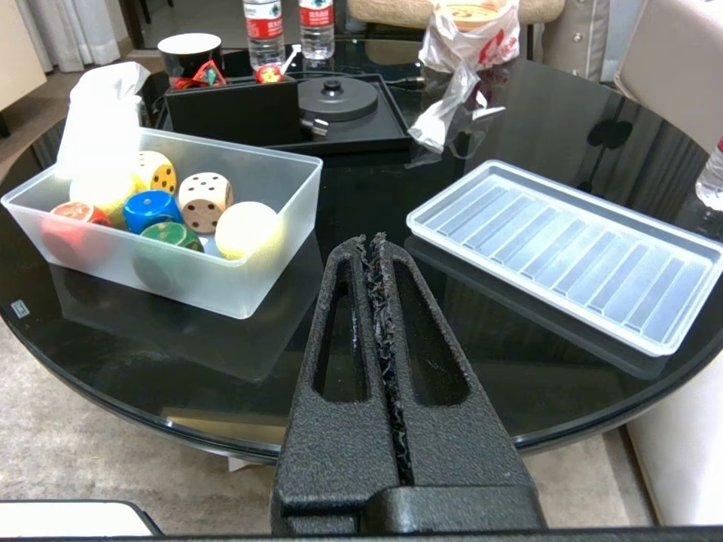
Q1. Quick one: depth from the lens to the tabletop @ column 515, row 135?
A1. The depth is 27.7 in.

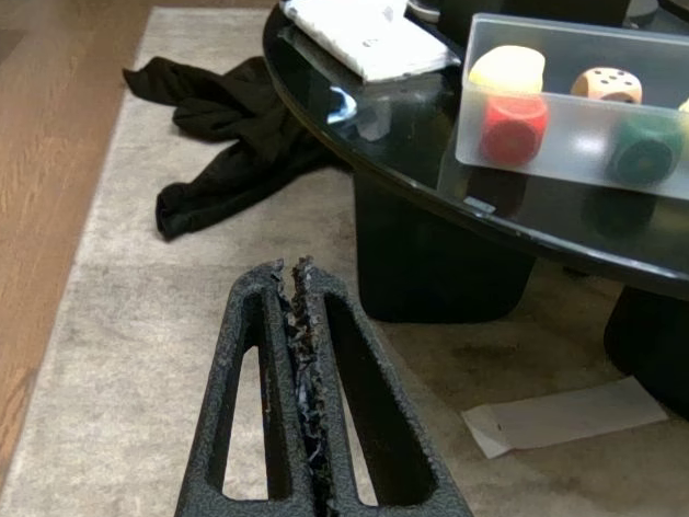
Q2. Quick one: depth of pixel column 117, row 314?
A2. The depth is 42.0 in.

